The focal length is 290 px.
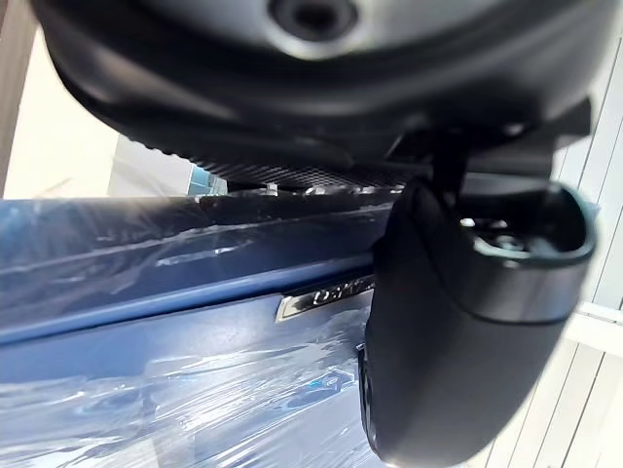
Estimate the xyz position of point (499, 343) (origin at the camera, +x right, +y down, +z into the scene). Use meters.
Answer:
(0.030, 0.016, 0.049)

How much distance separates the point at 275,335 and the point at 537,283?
2.47 inches

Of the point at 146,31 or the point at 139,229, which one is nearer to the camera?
the point at 146,31

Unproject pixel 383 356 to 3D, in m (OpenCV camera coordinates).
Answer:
(0.014, 0.025, 0.069)

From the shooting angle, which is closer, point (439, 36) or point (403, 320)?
point (439, 36)

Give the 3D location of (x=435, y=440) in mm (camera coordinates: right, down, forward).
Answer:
(24, 41, 63)

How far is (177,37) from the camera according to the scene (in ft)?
0.128

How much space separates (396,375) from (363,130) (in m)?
0.051

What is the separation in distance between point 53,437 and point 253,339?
0.155 feet

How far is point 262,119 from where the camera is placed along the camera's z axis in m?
0.046

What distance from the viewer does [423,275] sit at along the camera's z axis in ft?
0.177

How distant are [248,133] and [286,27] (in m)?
0.016

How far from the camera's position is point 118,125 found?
51mm

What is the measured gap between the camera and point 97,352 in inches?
2.32

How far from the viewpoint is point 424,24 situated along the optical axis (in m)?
0.038

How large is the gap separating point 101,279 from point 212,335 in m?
0.026

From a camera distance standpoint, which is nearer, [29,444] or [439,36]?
[439,36]

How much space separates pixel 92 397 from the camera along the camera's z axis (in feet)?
0.206

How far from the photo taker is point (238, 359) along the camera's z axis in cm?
7.8

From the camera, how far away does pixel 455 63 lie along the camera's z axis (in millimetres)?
41

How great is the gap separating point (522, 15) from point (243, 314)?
0.241ft
